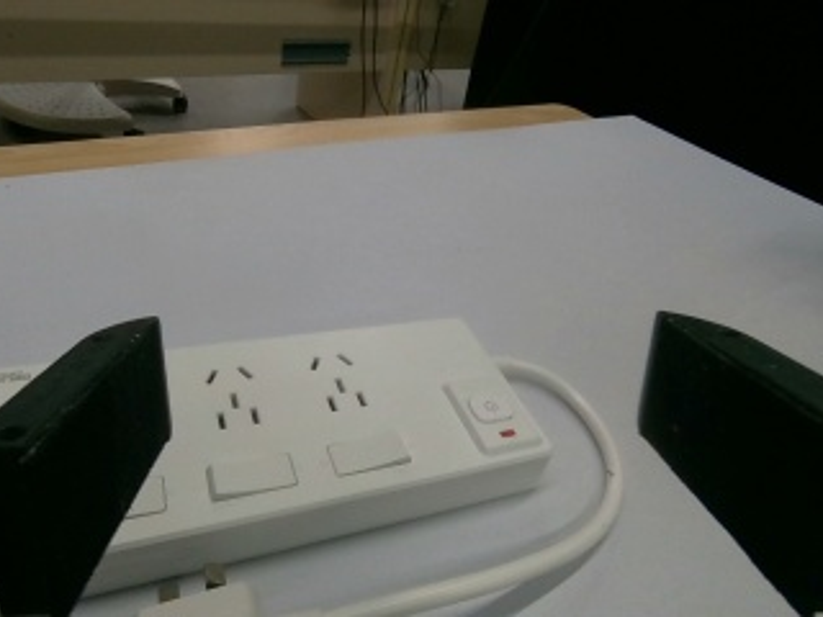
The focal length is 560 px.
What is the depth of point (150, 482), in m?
0.19
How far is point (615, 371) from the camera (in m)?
0.30
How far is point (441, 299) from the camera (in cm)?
33.1
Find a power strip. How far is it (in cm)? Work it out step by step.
Position in the image: (353, 430)
Opposite edges: (276, 340), (323, 538)
Apparent span = sqrt((323 - 276)^2 + (538 - 340)^2) = 204 px
Physical span: about 8.5 cm
Depth = focal length * physical span / apparent span = 560 * 8.5 / 204 = 23.3 cm
